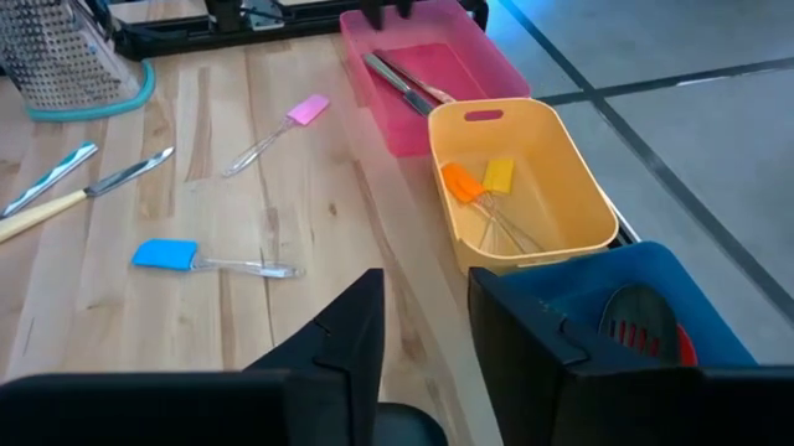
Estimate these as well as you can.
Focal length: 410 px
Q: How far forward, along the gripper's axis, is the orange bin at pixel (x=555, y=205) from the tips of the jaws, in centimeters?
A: 33.0
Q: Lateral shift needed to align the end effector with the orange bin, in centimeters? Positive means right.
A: 16.7
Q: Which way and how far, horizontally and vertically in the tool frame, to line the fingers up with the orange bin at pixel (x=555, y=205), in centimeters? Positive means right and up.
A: (16.7, -8.5)
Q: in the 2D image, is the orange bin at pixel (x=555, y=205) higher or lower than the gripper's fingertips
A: higher
